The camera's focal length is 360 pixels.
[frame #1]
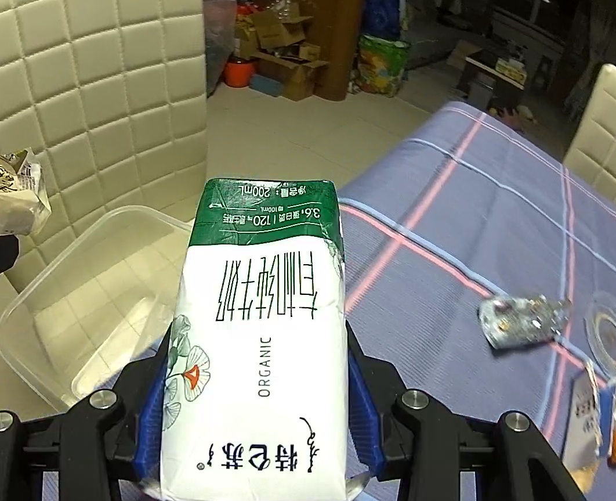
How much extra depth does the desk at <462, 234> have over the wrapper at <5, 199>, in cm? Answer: 16.6 cm
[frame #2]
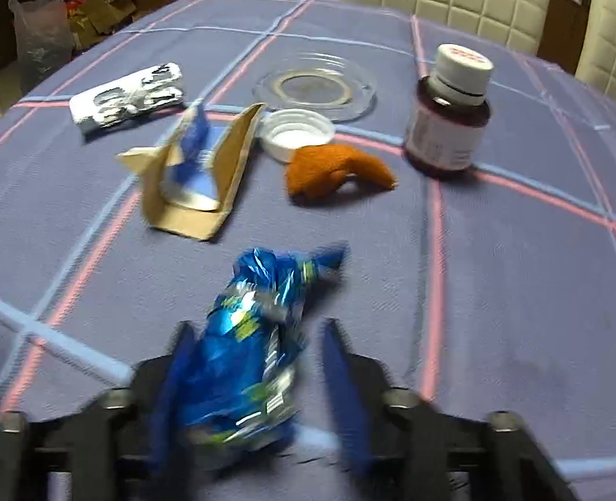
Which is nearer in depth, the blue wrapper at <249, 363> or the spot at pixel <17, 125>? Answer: The blue wrapper at <249, 363>
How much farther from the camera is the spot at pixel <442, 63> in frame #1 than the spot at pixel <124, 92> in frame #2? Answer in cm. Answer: 339.8 cm
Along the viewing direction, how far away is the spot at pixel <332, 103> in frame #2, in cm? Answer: 23.0 cm
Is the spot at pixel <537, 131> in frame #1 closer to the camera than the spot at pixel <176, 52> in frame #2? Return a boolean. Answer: False
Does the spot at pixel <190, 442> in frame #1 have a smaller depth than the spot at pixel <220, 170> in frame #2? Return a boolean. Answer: True
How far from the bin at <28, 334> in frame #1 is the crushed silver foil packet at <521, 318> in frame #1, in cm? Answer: 47.3 cm
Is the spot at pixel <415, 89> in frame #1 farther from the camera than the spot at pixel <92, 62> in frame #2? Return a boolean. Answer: True
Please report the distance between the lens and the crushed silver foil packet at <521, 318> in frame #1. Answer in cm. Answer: 19.3 cm
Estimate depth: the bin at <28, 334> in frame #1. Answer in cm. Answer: 31.4 cm
